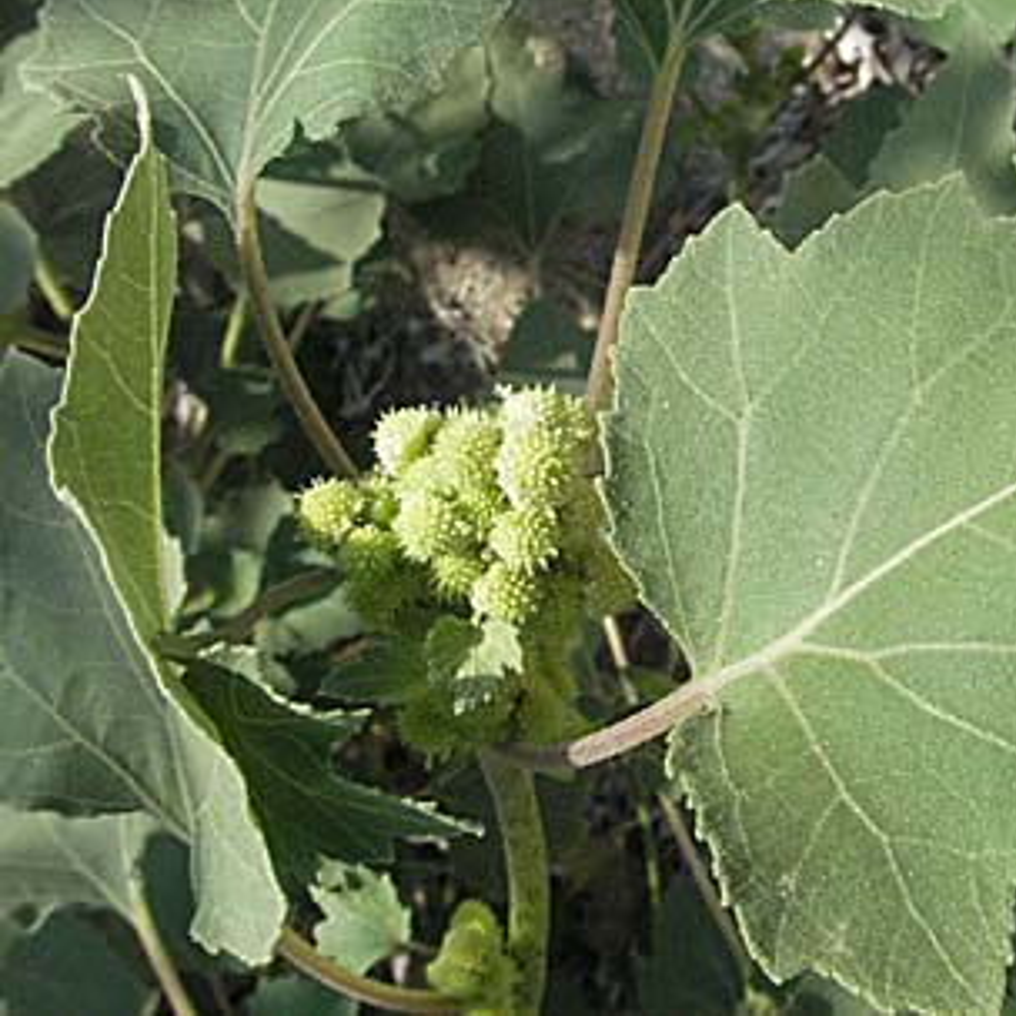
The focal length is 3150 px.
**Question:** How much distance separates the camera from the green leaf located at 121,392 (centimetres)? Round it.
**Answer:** Roughly 39 centimetres

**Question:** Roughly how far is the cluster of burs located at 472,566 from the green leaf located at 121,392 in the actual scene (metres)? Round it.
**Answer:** Roughly 0.06 metres

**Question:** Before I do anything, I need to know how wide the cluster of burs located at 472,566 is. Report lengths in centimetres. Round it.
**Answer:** Roughly 4 centimetres

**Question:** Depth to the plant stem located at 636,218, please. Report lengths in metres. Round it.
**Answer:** Roughly 0.49 metres

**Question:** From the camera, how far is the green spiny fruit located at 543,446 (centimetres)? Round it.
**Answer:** Roughly 42 centimetres

